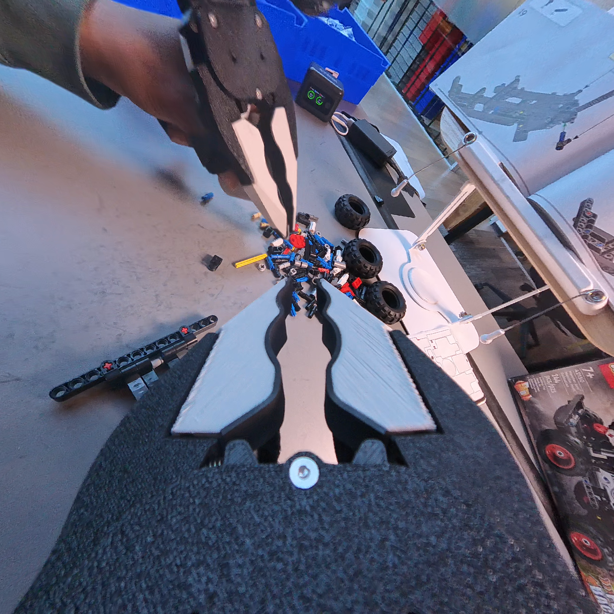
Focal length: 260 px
> How far is the spot at pixel (x=604, y=386) from me, looking through this camera, in cm?
The spot at pixel (x=604, y=386) sits about 31.2cm away.
> The spot at pixel (x=157, y=430) to the spot at pixel (x=192, y=251), how far, in cm?
About 20.5cm apart.
> Is the spot at pixel (x=157, y=430) more remote from the camera than the spot at pixel (x=93, y=5)?
no
> How far is the spot at pixel (x=192, y=251) from where the picture was taken, in cm?
It's 23.8cm away.
> What is the depth value of the spot at pixel (x=140, y=296), in cm?
That's 19.9cm.
> Need depth of the spot at pixel (x=389, y=122) from the camera. Use cm.
It's roughly 317.1cm from the lens.
